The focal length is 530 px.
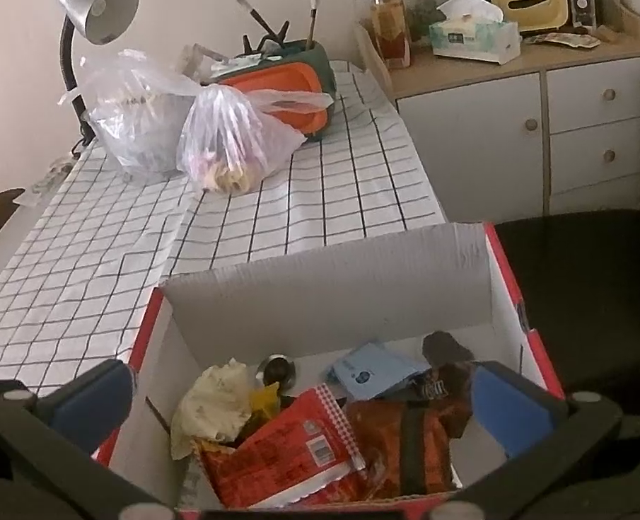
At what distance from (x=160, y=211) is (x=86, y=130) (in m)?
0.463

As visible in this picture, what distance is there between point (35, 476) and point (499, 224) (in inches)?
42.85

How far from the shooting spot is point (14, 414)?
75 mm

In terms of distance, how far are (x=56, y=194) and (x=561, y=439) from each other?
3.414 ft

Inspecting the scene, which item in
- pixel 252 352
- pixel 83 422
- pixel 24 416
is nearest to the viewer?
pixel 24 416

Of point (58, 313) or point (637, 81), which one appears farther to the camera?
point (637, 81)

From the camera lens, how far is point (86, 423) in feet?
0.328

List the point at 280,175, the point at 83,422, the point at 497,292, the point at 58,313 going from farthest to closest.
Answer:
1. the point at 280,175
2. the point at 58,313
3. the point at 497,292
4. the point at 83,422

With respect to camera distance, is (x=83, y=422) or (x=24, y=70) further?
(x=24, y=70)

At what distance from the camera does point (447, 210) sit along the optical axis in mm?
1046

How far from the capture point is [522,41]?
98.3 centimetres

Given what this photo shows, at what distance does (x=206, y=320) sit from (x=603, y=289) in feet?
2.411

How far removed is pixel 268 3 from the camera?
1090 mm

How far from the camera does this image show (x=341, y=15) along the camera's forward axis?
43.77 inches

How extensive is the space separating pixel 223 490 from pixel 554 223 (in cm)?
93.7

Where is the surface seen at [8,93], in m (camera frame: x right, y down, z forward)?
(-0.806, -0.426, 1.142)

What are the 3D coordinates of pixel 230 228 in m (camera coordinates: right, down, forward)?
(-0.119, -0.042, 0.697)

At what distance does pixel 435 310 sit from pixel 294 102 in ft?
1.419

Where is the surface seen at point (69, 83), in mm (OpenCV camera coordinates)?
(-546, -384, 1012)

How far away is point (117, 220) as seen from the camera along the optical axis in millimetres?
804

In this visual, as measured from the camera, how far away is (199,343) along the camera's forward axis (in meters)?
0.465

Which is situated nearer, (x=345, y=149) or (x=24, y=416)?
(x=24, y=416)

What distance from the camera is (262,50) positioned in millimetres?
854
